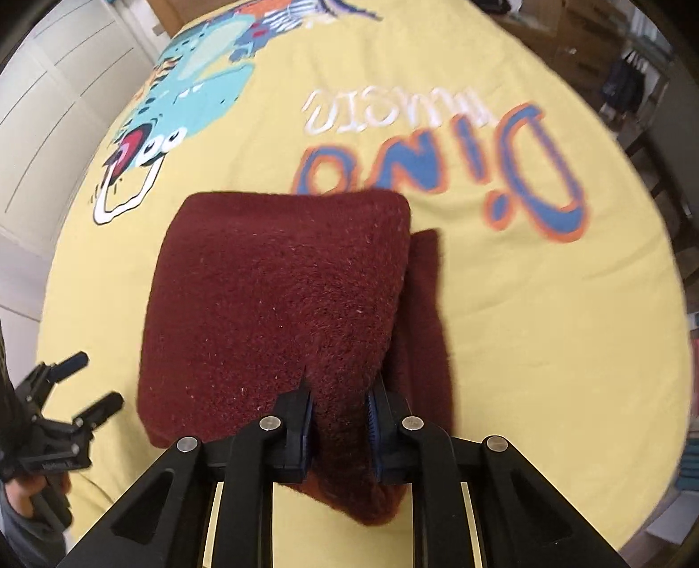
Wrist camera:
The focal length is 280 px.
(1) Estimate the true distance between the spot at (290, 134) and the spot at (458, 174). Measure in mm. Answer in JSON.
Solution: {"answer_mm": 226}
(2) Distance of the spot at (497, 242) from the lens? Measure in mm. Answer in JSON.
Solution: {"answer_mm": 233}
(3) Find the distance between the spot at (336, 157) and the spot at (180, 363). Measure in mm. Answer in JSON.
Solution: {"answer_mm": 268}
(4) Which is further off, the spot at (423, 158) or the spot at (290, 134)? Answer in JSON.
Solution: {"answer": "spot at (290, 134)"}
